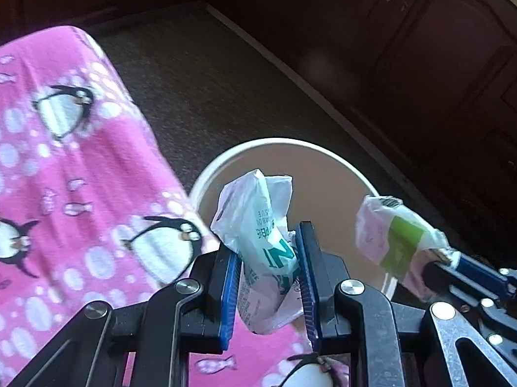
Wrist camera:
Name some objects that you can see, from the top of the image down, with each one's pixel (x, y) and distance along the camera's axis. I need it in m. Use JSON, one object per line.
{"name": "round white bin", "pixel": [329, 192], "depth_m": 0.443}
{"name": "white tissue", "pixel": [250, 219], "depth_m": 0.101}

